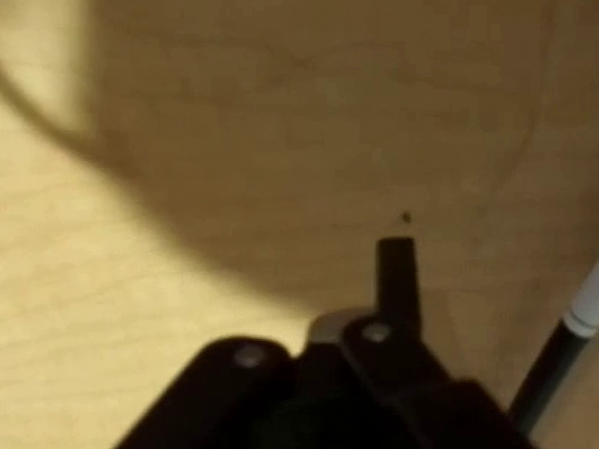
[INFO] camera-to-spot at pixel (6,215) distance: 22 cm
[INFO] lens-to-spot at pixel (342,68) distance: 17 cm
[INFO] farther one between the spot at pixel (183,401) and the spot at pixel (491,363): the spot at pixel (491,363)
[INFO] d(the spot at pixel (183,401), the spot at pixel (491,363)): 12 cm
[INFO] depth gap the spot at pixel (70,157) vs the spot at pixel (207,31): 3 cm
[INFO] depth to the spot at pixel (89,317): 23 cm
[INFO] the spot at pixel (342,68)–the spot at pixel (89,317) distance: 11 cm
